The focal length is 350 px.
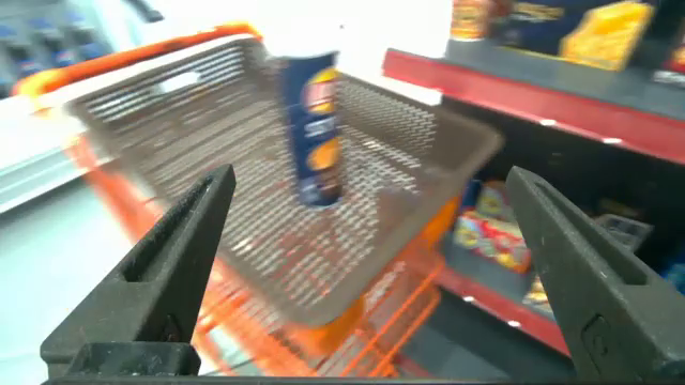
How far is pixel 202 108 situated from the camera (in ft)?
2.038

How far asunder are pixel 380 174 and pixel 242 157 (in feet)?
0.693

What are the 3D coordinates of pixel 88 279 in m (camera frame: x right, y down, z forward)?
(-0.870, 0.275, 1.212)

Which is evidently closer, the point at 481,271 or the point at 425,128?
the point at 425,128

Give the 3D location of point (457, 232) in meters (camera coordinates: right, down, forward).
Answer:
(0.241, 0.070, 0.748)

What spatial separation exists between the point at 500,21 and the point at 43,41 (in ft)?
5.078

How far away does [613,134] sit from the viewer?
1.347 ft

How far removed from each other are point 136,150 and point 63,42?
3.843ft

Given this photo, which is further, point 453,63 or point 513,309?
point 513,309

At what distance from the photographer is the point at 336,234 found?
0.446 m

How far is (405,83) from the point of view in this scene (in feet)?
1.732

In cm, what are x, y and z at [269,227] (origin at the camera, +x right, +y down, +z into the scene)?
(-9.4, 3.6, 45.6)

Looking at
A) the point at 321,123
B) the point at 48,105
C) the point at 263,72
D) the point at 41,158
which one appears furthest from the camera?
the point at 41,158

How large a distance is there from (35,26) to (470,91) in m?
1.545

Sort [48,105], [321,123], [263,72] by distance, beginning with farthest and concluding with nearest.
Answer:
[263,72], [48,105], [321,123]

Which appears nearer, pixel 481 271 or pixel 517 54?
pixel 517 54

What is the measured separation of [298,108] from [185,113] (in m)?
0.345

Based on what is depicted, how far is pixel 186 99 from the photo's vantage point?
60.7 cm

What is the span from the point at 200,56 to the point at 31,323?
1.106 meters

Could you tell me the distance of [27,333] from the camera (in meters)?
1.097

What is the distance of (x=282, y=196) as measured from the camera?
49.0 cm

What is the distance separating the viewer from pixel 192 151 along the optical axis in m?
0.557

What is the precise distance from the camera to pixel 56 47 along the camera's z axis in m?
1.310
